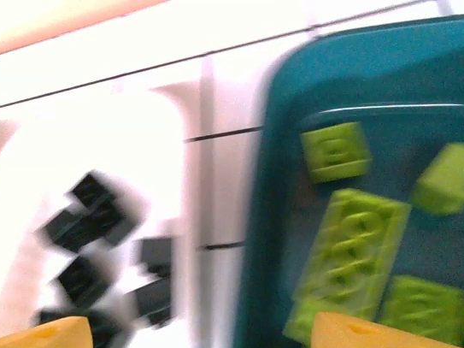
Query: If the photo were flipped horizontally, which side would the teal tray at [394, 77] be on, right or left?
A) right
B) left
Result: B
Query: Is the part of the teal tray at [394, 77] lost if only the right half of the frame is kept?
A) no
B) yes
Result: A
